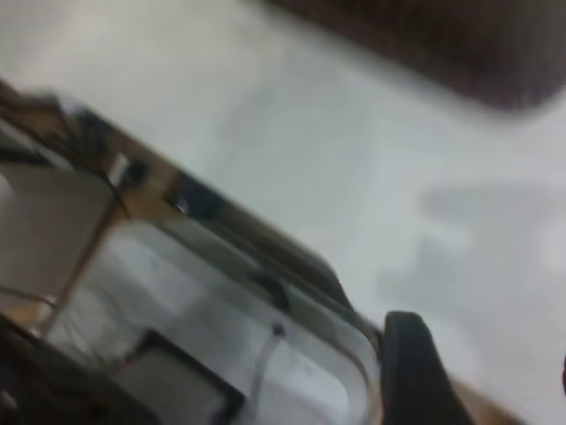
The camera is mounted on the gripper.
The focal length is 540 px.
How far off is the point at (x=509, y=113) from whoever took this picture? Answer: 43.6 centimeters.
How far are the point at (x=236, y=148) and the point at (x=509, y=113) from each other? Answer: 23.3 centimeters.
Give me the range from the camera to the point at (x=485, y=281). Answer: 44.4 centimeters.
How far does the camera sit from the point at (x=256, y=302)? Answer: 46.5 centimeters.
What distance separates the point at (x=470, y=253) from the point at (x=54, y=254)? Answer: 39.2 centimeters.
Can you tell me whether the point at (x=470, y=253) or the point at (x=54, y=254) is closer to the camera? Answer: The point at (x=470, y=253).
